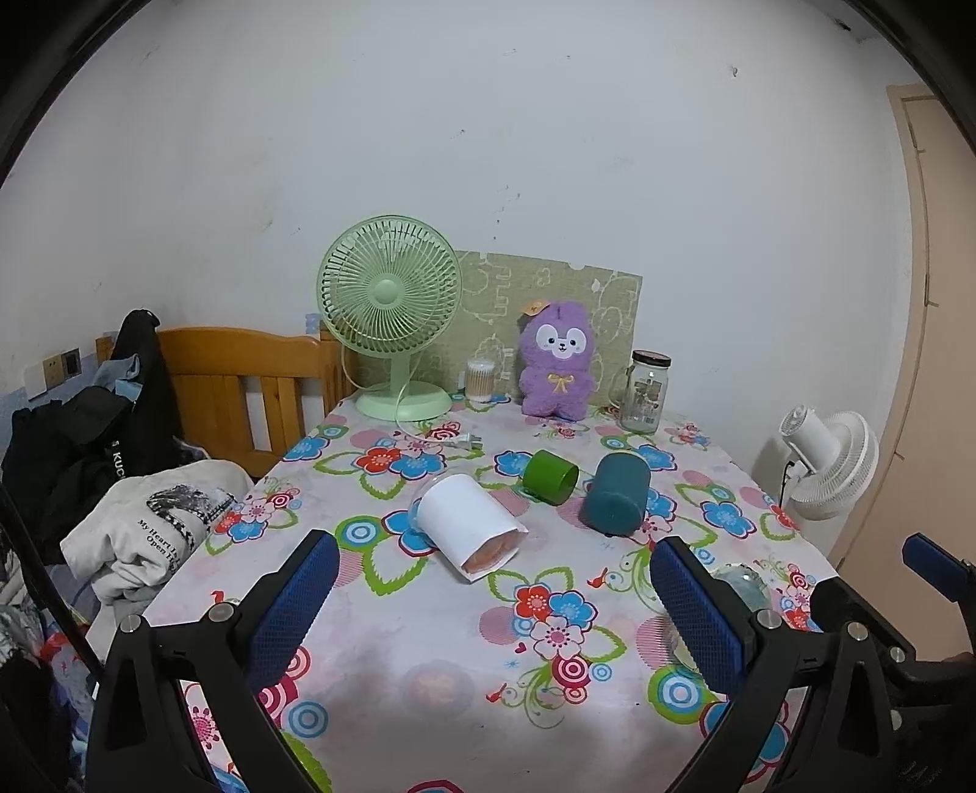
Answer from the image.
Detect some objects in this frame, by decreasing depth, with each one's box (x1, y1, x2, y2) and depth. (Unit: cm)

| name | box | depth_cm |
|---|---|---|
| cotton swab container | [465, 359, 497, 403] | 71.1 |
| wooden chair | [157, 328, 355, 478] | 70.4 |
| purple plush toy | [519, 301, 595, 421] | 65.3 |
| glass jar | [611, 350, 672, 434] | 63.3 |
| green desk fan | [317, 215, 461, 422] | 48.4 |
| green cup | [522, 450, 580, 506] | 40.9 |
| teal cylindrical container | [580, 452, 650, 536] | 35.8 |
| white paper cup | [417, 473, 528, 582] | 29.7 |

